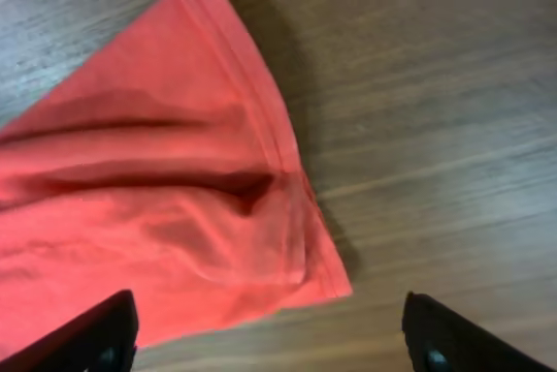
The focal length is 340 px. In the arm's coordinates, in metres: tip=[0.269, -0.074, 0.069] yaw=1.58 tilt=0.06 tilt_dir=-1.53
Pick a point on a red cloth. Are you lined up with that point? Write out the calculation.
Red cloth: pixel (134, 190)
Where the gripper would land: (285, 206)
Error right in the picture ≈ -0.069 m
Error up in the picture ≈ 0.006 m
Picture right, in the arm's axes = (cos(yaw), sin(yaw)) = (cos(1.58), sin(1.58)) = (-0.009, 1.000)
Picture up, in the arm's axes = (-sin(yaw), cos(yaw)) = (-1.000, -0.009)
Move = error right × picture right + error up × picture up = -0.069 × (-0.009, 1.000) + 0.006 × (-1.000, -0.009) = (-0.005, -0.069) m
Goal = tip + move = (0.269, -0.074) + (-0.005, -0.069) = (0.264, -0.143) m
Distance to move = √((-0.005)² + (-0.069)²) = 0.069 m
Lined up (within 0.02 m)? 0.069 ≥ 0.02, so no
